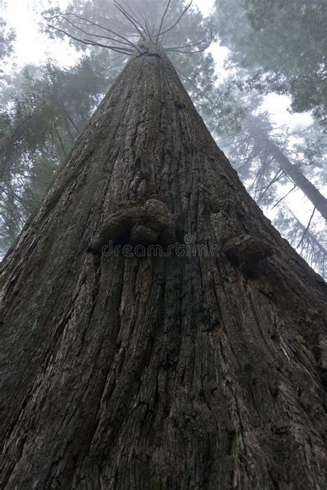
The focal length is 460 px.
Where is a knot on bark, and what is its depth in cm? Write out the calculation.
Position in the image: (137, 226)
Edges: (96, 235), (174, 218)
Size in the image = sqrt((174 - 96)^2 + (235 - 218)^2) = 80 px
Actual size ≈ 55.0 cm
Depth = focal length * actual size / size in the image = 460 * 55.0 / 80 = 316.2 cm
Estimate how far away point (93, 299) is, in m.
2.876
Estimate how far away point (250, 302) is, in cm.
293.9
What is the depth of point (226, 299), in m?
2.931
